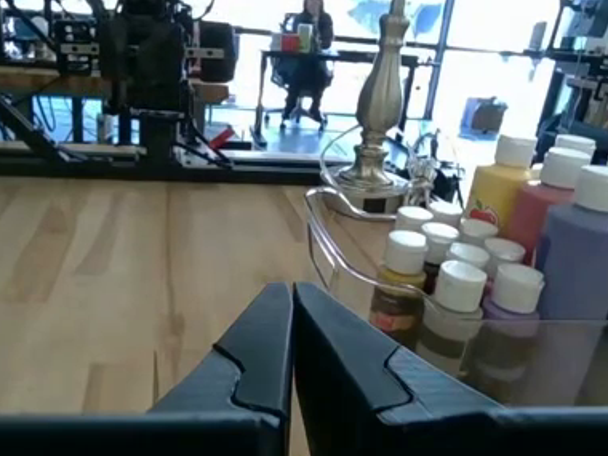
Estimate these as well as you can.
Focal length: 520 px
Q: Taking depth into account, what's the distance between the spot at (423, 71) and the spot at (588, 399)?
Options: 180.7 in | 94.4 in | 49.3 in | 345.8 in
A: 180.7 in
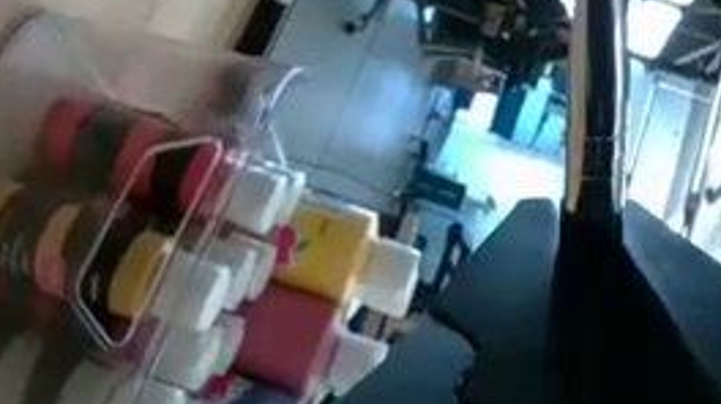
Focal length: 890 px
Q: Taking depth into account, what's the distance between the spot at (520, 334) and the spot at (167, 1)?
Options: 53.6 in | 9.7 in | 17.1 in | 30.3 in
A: 17.1 in
